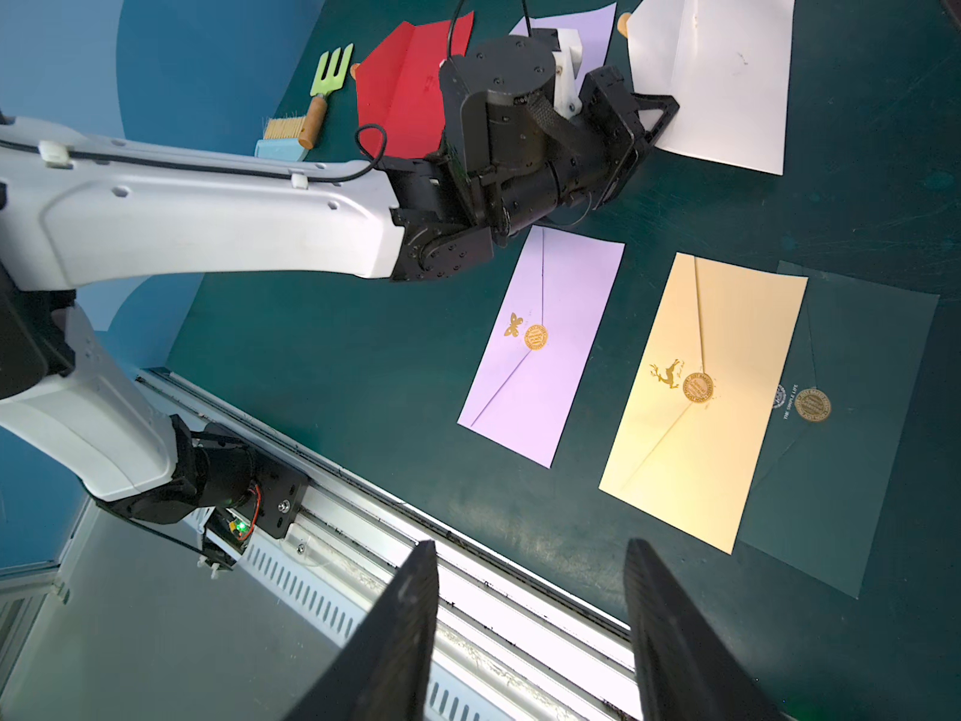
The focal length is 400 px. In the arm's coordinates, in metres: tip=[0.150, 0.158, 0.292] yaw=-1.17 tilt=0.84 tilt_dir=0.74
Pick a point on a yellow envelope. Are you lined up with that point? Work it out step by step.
Yellow envelope: at (732, 337)
Spot straight below the gripper: (640, 503)
Error right in the picture ≈ 0.088 m
Error up in the picture ≈ 0.131 m
Picture right, in the arm's axes = (cos(yaw), sin(yaw)) = (cos(-1.17), sin(-1.17)) = (0.390, -0.921)
Picture up, in the arm's axes = (-sin(yaw), cos(yaw)) = (0.921, 0.390)
Move = error right × picture right + error up × picture up = 0.088 × (0.390, -0.921) + 0.131 × (0.921, 0.390) = (0.155, -0.030) m
Goal = tip + move = (0.150, 0.158) + (0.155, -0.030) = (0.305, 0.128) m
Length of the move = √(0.155² + (-0.030)²) = 0.158 m
Lined up (within 0.02 m)? 0.158 ≥ 0.02, so no
